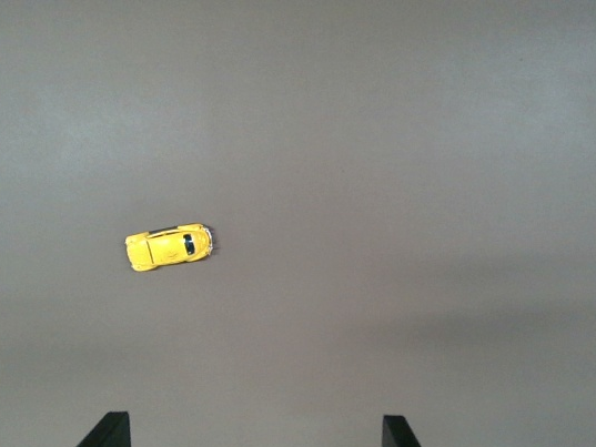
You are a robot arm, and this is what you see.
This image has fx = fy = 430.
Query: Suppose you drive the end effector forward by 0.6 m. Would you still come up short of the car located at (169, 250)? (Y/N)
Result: N
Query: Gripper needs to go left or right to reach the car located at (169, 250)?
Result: For the car located at (169, 250), it's left.
